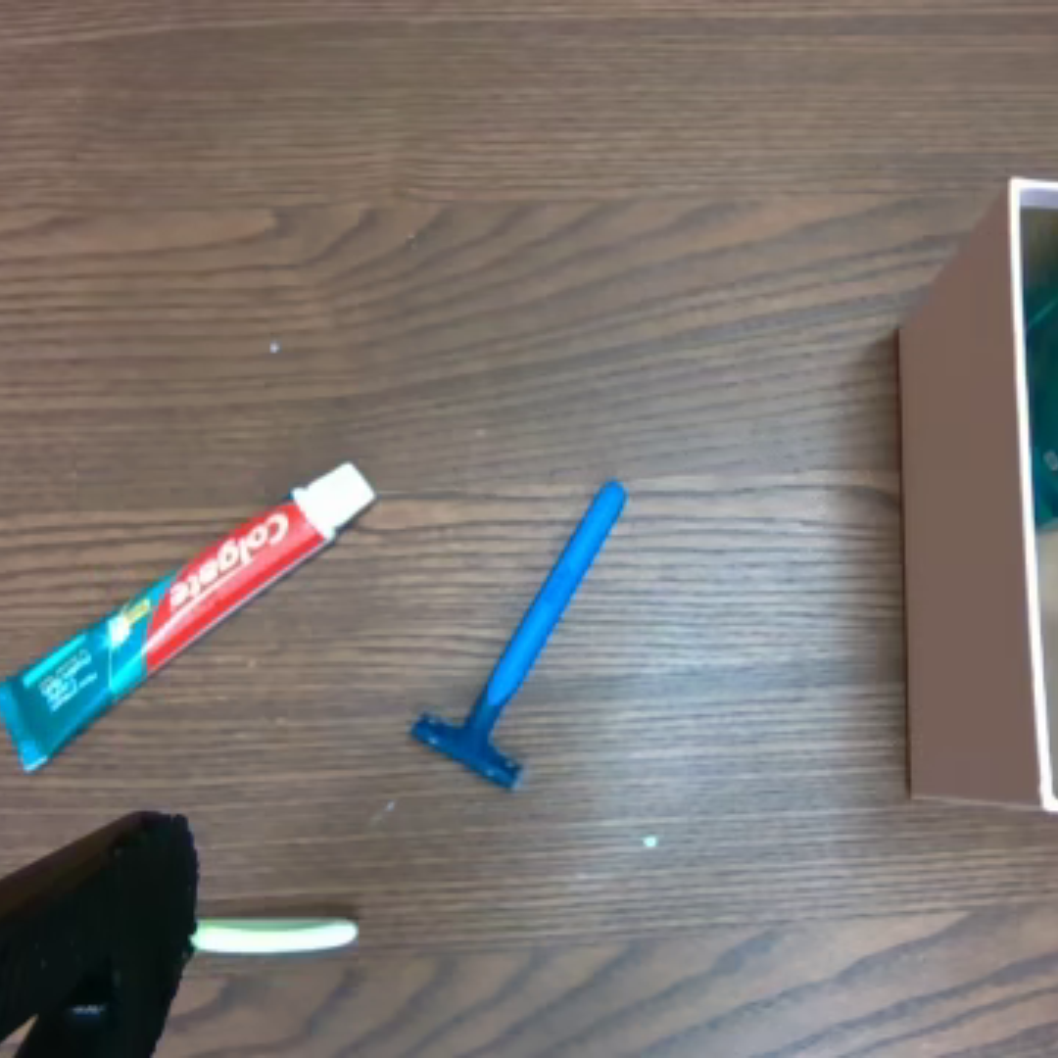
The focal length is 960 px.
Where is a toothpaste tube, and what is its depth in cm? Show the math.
Location: (57, 695)
Edges: (8, 732), (373, 489)
Size in pixels = √((373 − 8)² + (732 − 489)²) = 438 px
Real size ≈ 14.7 cm
Distance from the camera = focal length × real size ÷ size in pixels = 960 × 14.7 ÷ 438 = 32.2 cm
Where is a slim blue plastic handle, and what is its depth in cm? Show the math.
Location: (598, 524)
Edges: (488, 709), (619, 486)
Size in pixels = √((619 − 488)² + (709 − 486)²) = 259 px
Real size ≈ 9.3 cm
Distance from the camera = focal length × real size ÷ size in pixels = 960 × 9.3 ÷ 259 = 34.5 cm
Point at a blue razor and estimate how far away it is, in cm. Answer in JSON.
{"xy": [459, 739], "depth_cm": 33.1}
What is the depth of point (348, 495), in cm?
33.8
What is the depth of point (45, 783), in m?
0.324
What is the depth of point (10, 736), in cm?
32.3
